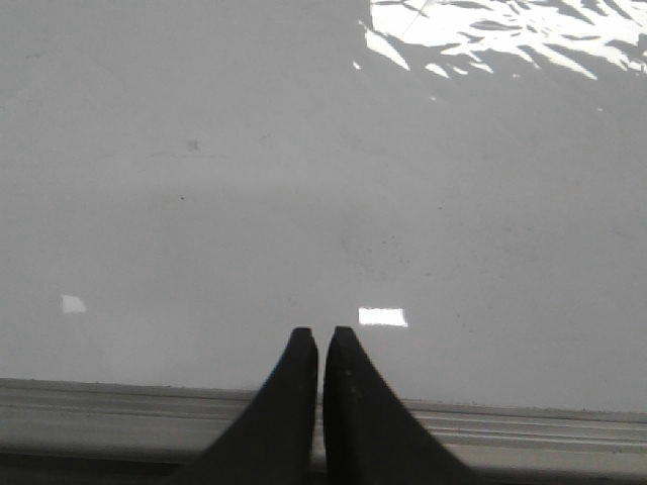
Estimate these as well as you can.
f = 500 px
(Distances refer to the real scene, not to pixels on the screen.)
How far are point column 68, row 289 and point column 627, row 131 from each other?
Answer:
0.188m.
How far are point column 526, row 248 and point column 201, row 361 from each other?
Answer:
0.109m.
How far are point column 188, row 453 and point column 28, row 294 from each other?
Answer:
0.073m.
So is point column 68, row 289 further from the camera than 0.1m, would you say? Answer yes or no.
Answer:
Yes.
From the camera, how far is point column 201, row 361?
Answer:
0.156m.
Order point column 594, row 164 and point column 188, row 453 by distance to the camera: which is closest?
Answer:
Point column 188, row 453.
